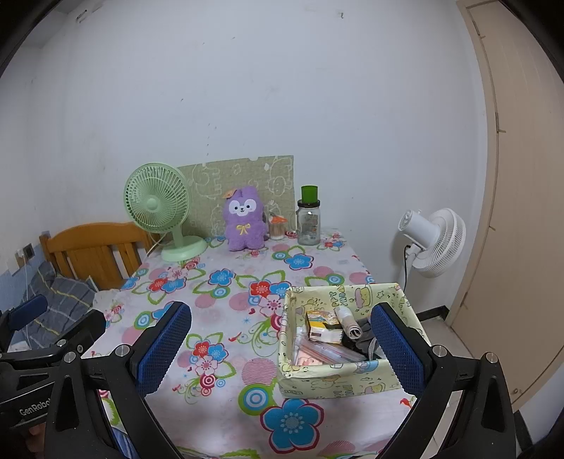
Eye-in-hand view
Query: Is a gripper opening of 0.2 m wide enough to fit around the purple plush?
Result: yes
Query: Moving the pale yellow fabric basket located at (341, 380) toward the purple plush: is that a move to the left or to the right in this view?
Result: left
Query: Horizontal direction for moving the purple plush to the white floor fan? (left/right)
Result: right
Query: Up or down: where is the purple plush in the image relative to the pale yellow fabric basket located at (341, 380)?
Result: up
Query: which way does the pale yellow fabric basket located at (341, 380) move in the image to get to the white floor fan, up or down?
Result: up
Query: The pale yellow fabric basket located at (341, 380) is where the white floor fan needs to go. Does it have to move closer to the camera or farther from the camera?
Result: closer
Query: To reach the purple plush, which is stationary, would the pale yellow fabric basket located at (341, 380) move closer to the camera or farther from the camera?
Result: farther
